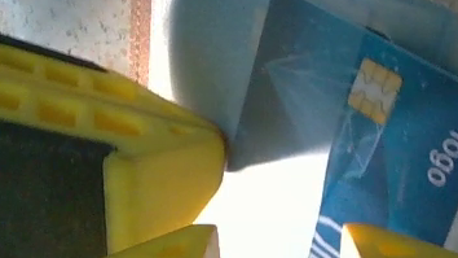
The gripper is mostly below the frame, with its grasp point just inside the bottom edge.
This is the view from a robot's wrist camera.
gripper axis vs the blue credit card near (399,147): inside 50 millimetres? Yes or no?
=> yes
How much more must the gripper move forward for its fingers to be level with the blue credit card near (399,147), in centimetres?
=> 1.5 centimetres
